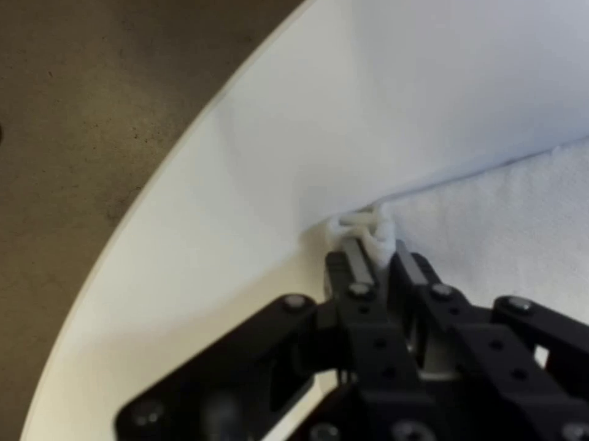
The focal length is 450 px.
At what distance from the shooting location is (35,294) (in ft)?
3.246

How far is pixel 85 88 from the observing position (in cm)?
87.5

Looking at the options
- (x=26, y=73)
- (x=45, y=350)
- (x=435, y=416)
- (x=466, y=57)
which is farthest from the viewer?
(x=45, y=350)

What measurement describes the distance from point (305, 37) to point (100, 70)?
0.832m

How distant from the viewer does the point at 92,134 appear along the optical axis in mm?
898

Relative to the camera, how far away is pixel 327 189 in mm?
177

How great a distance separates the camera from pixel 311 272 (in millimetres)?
186

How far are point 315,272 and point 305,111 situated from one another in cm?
6.5

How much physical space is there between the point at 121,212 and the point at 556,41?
35.61 inches

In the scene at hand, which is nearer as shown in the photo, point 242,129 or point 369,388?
point 369,388

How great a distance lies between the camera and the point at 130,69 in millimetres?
867

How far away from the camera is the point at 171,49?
0.859 meters

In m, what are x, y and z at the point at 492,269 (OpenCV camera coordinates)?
(0.082, 0.020, 0.187)

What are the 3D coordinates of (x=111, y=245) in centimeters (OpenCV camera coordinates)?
(-7.4, 1.0, 18.1)

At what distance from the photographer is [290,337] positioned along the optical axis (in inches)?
4.25

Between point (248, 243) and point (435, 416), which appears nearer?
point (435, 416)

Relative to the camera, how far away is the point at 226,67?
871 mm

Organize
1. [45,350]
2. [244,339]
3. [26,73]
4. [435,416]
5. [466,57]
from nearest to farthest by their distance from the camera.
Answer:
[435,416]
[244,339]
[466,57]
[26,73]
[45,350]

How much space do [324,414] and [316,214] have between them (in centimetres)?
10.0

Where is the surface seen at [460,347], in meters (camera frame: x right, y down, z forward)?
(0.036, 0.028, 0.100)

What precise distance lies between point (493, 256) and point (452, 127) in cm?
5.6

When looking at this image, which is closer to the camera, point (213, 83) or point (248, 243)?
point (248, 243)

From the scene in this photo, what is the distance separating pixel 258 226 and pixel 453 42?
0.100 m
